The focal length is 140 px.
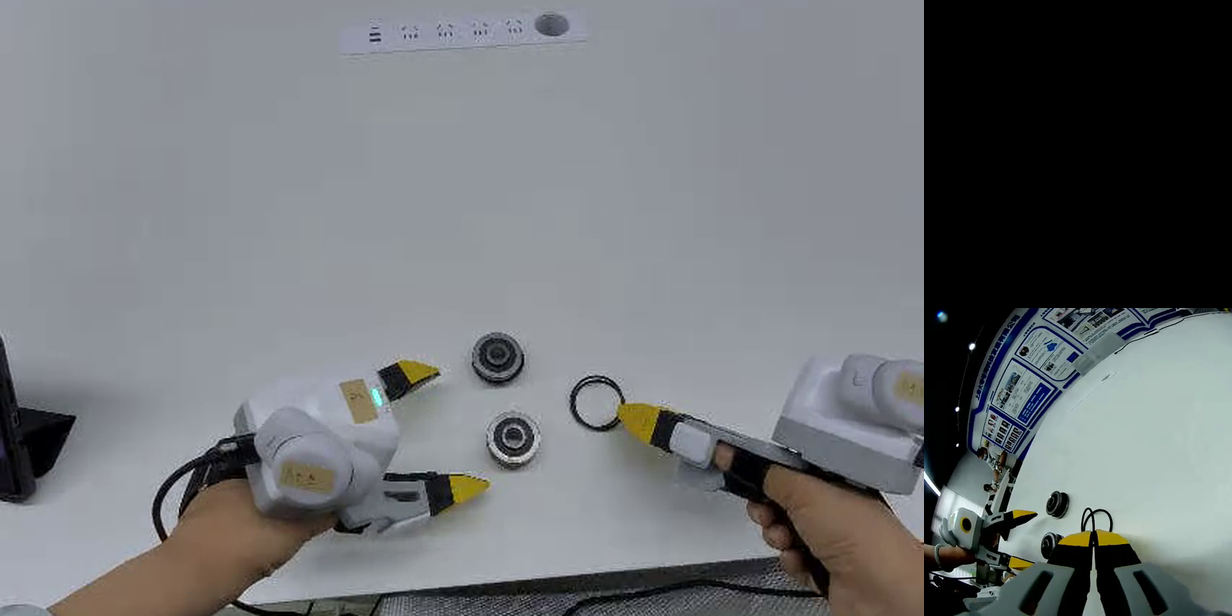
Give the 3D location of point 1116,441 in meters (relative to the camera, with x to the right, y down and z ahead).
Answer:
(0.056, -0.030, 0.191)

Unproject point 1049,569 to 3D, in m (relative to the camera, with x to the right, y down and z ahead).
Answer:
(-0.015, 0.050, 0.048)

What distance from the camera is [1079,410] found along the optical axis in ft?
1.420

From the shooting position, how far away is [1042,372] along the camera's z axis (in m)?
1.888

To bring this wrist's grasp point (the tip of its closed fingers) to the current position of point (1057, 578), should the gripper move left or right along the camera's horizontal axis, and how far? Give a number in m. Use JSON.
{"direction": "left", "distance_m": 0.029}

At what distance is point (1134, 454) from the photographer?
15.2cm

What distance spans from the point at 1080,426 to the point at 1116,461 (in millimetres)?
199

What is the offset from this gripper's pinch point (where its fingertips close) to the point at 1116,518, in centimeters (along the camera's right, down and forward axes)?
(2.1, -0.8, 0.4)

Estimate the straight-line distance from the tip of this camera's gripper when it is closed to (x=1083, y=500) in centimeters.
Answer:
6.3

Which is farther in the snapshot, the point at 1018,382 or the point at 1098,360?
the point at 1018,382

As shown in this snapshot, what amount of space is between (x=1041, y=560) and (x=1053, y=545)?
7.3 centimetres

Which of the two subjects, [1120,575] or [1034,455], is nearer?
[1120,575]

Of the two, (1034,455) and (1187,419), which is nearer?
(1187,419)

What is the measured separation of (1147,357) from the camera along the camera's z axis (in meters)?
0.274

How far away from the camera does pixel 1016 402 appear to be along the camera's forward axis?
92.96 inches

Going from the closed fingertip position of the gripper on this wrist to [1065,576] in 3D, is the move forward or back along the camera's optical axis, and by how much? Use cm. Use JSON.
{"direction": "back", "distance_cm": 7.7}

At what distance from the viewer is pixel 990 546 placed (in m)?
0.192

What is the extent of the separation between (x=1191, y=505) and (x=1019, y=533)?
1.304 feet

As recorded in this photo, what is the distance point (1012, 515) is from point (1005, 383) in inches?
107.84

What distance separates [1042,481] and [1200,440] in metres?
0.342

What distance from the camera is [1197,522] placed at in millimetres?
63

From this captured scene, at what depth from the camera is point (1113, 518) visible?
13.0 centimetres

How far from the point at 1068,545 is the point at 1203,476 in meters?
0.116

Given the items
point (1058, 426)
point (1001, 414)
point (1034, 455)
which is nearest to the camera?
point (1058, 426)

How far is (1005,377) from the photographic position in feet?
6.280

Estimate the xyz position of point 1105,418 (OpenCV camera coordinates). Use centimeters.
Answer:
(5.4, -8.6, 25.6)

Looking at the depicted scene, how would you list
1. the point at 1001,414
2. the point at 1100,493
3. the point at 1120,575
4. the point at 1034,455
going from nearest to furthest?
the point at 1120,575 < the point at 1100,493 < the point at 1034,455 < the point at 1001,414
